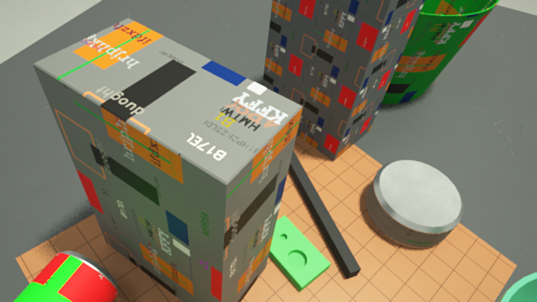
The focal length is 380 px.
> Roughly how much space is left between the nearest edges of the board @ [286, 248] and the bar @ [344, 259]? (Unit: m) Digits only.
0.010
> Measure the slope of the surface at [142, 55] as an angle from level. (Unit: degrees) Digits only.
0
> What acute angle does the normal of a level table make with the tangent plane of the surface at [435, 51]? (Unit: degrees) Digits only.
10
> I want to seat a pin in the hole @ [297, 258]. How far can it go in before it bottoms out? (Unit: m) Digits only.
0.005
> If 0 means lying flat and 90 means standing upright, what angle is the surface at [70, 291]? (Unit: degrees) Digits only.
22
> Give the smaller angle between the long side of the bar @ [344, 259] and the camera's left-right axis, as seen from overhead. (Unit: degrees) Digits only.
68
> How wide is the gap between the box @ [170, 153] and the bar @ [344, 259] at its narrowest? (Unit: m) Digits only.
0.063
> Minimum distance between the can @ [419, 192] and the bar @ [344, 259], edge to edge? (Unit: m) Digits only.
0.041
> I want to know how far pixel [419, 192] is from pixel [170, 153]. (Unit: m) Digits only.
0.270
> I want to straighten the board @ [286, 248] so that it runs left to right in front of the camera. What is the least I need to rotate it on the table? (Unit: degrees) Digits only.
50
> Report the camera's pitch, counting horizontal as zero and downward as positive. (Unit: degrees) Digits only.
47
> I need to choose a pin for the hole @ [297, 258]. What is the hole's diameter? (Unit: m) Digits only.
0.017
